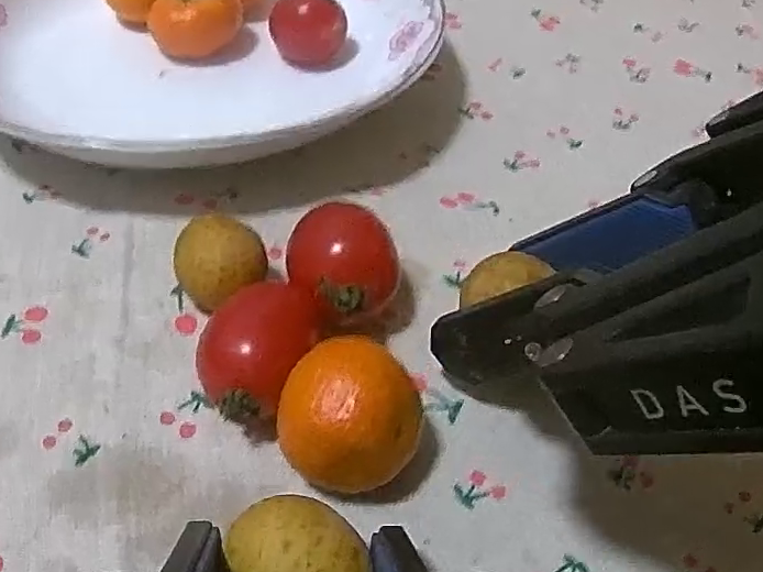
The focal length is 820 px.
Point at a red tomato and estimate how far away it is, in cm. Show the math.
Position in the image: (306, 20)
Edges: (269, 28), (346, 28)
Size in the image = 346 - 269 = 77 px
Actual size ≈ 2.7 cm
Depth = focal length · actual size / size in the image = 820 · 2.7 / 77 = 28.8 cm
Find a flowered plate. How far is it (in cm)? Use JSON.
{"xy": [25, 45], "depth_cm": 28.6}
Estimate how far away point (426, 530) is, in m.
0.185
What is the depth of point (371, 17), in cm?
29.9
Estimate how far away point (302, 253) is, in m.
0.208
